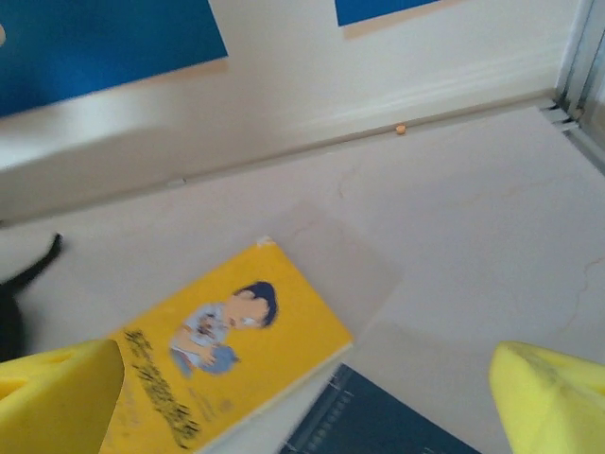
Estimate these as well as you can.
Reading the picture upward from its lower edge, which comes last, the dark blue notebook near (354, 418) or the yellow book near (242, 335)?
the yellow book
If you cropped inward from the right edge of this photo, which would be cut off first, the dark blue notebook near (354, 418) or the yellow book near (242, 335)?
the dark blue notebook
To check whether a tray fits between them, you run a ruler from the dark blue notebook near (354, 418) toward the yellow book near (242, 335). Which way in the picture does it point, right or left?
left
